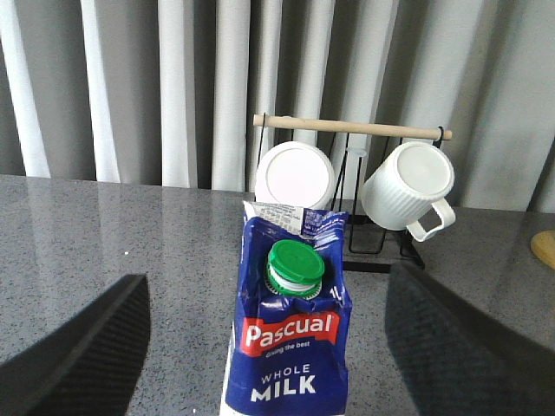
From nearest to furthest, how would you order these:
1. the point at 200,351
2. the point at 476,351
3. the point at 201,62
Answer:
the point at 476,351 < the point at 200,351 < the point at 201,62

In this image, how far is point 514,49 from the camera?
0.638m

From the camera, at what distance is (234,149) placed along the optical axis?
67.1 cm

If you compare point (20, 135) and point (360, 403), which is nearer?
point (360, 403)

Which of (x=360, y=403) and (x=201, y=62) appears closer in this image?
(x=360, y=403)

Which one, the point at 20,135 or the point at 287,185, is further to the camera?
the point at 20,135

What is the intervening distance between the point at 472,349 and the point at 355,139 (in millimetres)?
577

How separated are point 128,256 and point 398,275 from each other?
47.8 cm

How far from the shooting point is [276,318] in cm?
21.0

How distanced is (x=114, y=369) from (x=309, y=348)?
155mm

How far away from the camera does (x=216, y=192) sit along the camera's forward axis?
0.699 meters

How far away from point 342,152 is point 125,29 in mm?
368

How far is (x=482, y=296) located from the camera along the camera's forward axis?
518mm

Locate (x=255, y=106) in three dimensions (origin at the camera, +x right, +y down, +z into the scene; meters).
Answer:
(-0.034, -0.125, 0.642)

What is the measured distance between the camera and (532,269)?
0.585 meters

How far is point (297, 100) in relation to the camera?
64.2cm

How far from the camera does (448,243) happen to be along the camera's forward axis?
62.2cm

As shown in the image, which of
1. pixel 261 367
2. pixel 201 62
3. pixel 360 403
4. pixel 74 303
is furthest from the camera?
pixel 201 62

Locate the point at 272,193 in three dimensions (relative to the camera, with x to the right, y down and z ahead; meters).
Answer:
(-0.006, 0.005, 0.454)

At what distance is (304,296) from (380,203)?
0.313 m

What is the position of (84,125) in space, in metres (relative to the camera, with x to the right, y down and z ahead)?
(-0.317, -0.104, 0.701)

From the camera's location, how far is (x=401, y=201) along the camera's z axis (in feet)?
1.560

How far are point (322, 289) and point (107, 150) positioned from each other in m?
0.558
